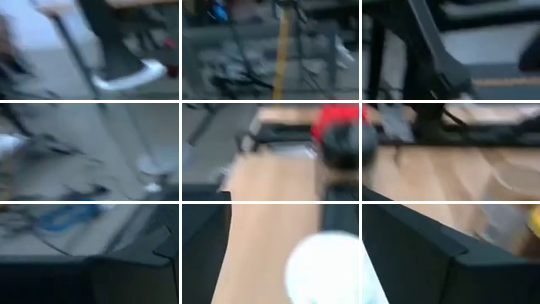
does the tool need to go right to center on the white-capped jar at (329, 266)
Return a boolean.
true
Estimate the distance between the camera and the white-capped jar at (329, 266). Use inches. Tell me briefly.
About 5 in from the camera.
